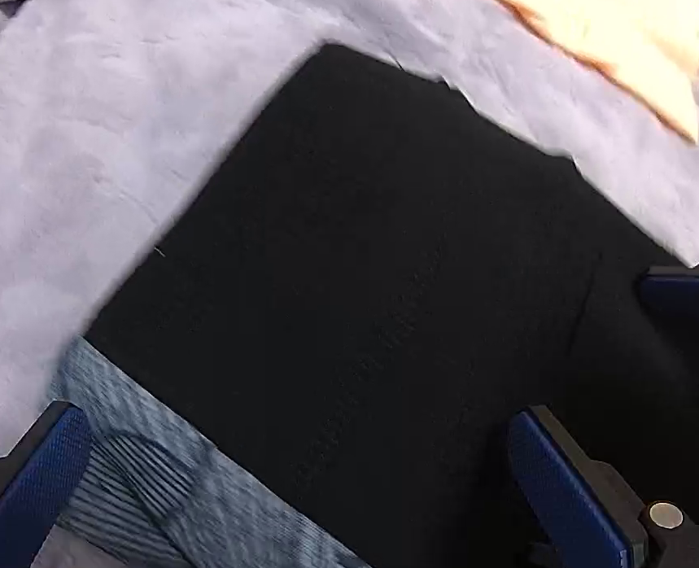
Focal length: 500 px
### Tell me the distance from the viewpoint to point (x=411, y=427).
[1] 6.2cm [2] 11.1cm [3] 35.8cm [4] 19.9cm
[2]

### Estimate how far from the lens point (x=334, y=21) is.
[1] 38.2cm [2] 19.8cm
[2]

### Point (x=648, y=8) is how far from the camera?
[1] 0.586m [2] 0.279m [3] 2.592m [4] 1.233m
[2]

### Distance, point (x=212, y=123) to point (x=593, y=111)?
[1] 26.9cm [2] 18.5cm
[2]

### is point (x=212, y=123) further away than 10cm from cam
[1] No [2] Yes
[2]

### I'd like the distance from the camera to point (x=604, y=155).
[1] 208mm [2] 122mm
[1]

